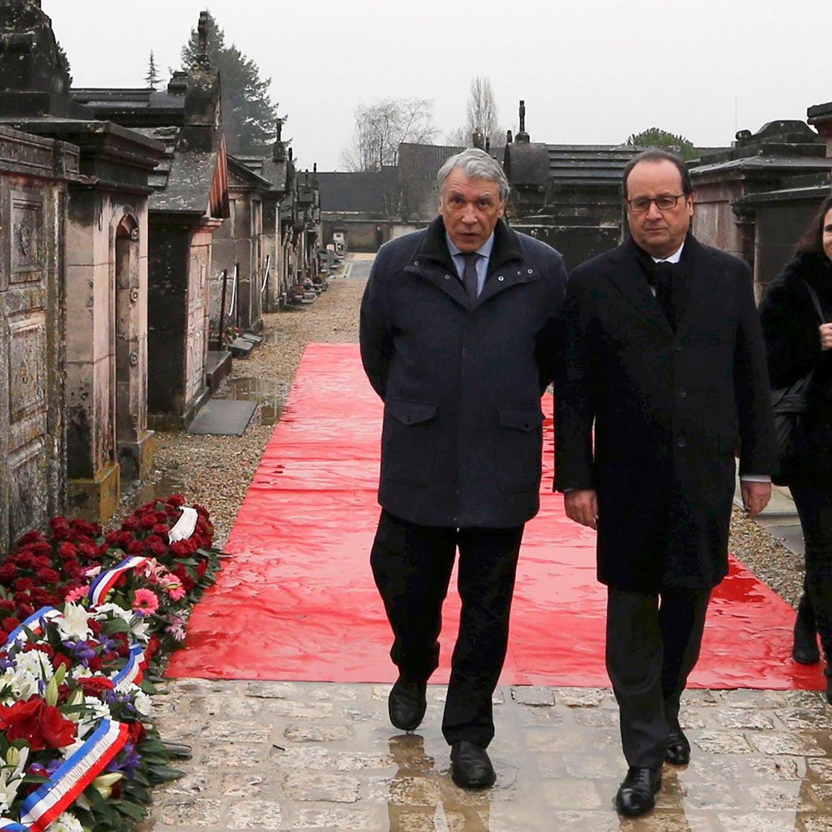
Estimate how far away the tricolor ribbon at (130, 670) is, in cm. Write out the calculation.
Edge pixels: (143, 647), (115, 690)
Physical span ≈ 19.3 cm
Span in the image = √((143 − 115)² + (690 − 647)²) = 51 px
Focal length ≈ 1390 px
Distance from the camera = focal length × physical span ÷ span in the image = 1390 × 19.3 ÷ 51 = 526.0 cm
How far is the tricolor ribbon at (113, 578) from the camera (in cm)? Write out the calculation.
Edge pixels: (89, 606), (143, 556)
Physical span ≈ 32.4 cm
Span in the image = √((143 − 89)² + (606 − 556)²) = 74 px
Distance from the camera = focal length × physical span ÷ span in the image = 1390 × 32.4 ÷ 74 = 608.6 cm
